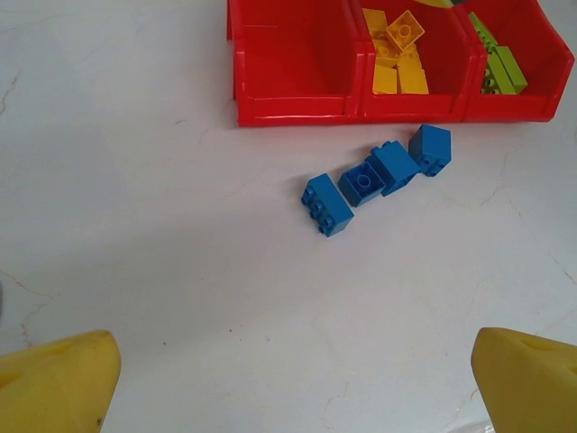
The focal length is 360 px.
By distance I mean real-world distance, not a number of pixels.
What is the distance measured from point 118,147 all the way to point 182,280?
145mm

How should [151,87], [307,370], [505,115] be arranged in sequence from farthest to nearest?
[505,115], [151,87], [307,370]

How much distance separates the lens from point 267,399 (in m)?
0.27

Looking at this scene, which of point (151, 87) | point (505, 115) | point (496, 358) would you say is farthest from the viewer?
point (505, 115)

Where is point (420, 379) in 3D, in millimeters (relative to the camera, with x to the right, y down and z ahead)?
(109, 135, 291)

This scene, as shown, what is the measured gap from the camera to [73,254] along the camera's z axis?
0.942 feet

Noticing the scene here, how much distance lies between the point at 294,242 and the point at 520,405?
252mm

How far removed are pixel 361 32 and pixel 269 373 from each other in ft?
1.03

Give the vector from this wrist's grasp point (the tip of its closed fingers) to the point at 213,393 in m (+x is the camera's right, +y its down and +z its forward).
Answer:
(-0.058, 0.097, 0.169)

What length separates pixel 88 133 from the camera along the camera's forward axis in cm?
33.4

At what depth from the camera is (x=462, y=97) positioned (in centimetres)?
37.2

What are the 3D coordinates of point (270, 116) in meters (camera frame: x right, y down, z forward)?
(-0.017, -0.094, 0.336)

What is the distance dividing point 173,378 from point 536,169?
1.438 feet

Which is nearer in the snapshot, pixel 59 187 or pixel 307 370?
pixel 307 370

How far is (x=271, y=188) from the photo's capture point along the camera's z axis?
341mm

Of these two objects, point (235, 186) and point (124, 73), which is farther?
point (124, 73)

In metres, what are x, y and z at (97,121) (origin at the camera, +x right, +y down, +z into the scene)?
(-0.186, -0.092, 0.341)

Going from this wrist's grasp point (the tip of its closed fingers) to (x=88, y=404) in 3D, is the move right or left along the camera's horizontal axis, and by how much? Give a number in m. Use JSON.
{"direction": "left", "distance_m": 0.049}

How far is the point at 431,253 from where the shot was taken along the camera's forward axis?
1.115 feet

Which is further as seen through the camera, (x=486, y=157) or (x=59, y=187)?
(x=486, y=157)

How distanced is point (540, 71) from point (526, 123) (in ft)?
0.21

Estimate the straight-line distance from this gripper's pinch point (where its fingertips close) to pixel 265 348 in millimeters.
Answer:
202

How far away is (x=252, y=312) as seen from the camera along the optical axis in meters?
0.29

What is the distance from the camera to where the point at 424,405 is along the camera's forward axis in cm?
28.3

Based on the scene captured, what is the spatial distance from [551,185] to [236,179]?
0.35m

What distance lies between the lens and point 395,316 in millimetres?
309

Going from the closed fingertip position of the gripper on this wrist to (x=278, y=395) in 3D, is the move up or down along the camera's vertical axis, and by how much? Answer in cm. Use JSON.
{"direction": "down", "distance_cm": 10.2}
